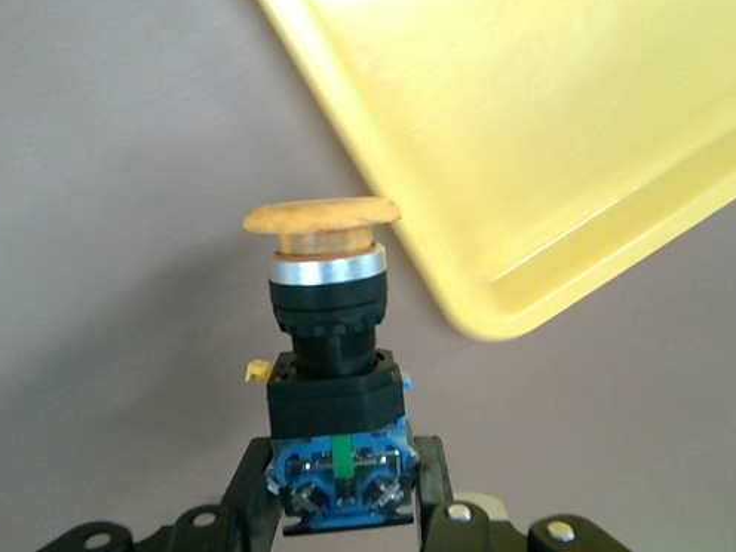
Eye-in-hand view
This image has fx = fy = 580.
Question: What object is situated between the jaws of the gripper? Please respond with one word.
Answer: Button

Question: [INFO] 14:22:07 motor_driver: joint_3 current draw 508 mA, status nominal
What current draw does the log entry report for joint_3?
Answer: 508 mA

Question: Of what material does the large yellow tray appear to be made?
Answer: Smooth, glossy plastic

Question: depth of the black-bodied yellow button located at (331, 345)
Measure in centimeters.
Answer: around 13.1cm

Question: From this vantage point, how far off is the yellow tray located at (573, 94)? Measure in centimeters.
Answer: around 30.9cm

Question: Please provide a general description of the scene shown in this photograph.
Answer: A black gripper holds a push button with a yellow-orange mushroom-shaped cap, a black body and a blue lower section. Part of a yellow tray is visible at the upper right, resting on a plain grey surface. A soft shadow falls across the surface to the left.

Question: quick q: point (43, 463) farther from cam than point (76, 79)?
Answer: yes

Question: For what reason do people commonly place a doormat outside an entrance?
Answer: A doormat allows people to wipe dirt and moisture from their shoes before entering.

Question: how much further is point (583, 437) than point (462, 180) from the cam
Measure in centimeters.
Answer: around 7.0cm

